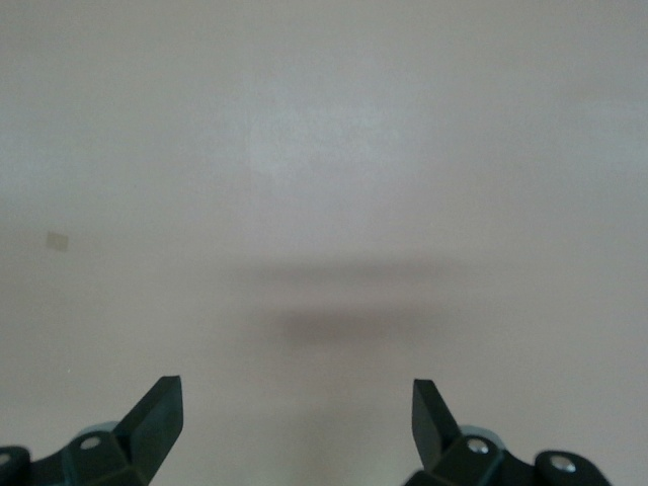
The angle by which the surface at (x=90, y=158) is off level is 0 deg.
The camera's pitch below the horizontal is 83 deg.
